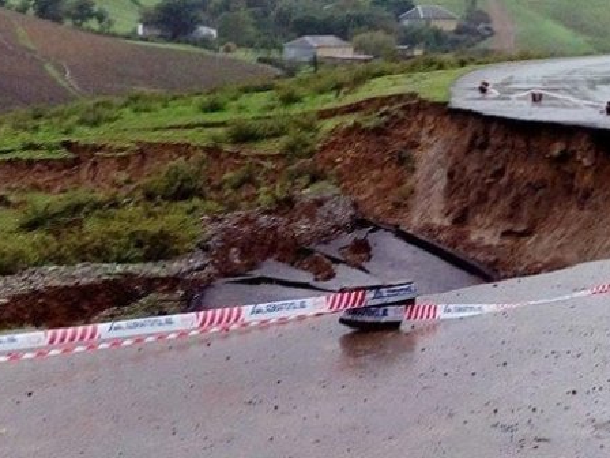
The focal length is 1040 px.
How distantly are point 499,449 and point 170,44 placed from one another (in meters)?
59.9

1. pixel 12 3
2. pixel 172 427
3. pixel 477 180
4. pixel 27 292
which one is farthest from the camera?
pixel 12 3

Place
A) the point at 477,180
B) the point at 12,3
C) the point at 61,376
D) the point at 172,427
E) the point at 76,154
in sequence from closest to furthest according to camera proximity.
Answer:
the point at 172,427 → the point at 61,376 → the point at 477,180 → the point at 76,154 → the point at 12,3

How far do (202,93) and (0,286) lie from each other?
17.0m

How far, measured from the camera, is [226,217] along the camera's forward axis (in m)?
18.7

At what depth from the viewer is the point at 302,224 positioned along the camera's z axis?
756 inches

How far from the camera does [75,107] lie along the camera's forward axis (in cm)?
3217

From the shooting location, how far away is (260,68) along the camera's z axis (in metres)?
59.0

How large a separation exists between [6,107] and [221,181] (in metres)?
24.0

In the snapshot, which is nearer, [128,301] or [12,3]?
[128,301]

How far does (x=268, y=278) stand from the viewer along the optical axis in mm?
16951

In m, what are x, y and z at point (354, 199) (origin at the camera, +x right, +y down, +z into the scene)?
(0.98, -0.58, 20.55)

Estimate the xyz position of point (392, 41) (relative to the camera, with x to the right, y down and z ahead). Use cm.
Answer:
(582, -1241, 6899)

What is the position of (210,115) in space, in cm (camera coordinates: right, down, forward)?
(-234, -282, 2604)

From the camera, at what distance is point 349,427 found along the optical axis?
695cm

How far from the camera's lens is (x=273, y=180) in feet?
68.9

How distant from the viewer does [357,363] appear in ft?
27.6

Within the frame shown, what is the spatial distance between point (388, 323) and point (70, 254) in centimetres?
826

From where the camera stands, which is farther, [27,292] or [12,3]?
[12,3]

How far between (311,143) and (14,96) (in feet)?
82.1

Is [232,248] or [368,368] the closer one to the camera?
[368,368]

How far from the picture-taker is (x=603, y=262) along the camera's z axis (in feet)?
39.8

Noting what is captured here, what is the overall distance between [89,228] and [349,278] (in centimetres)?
451
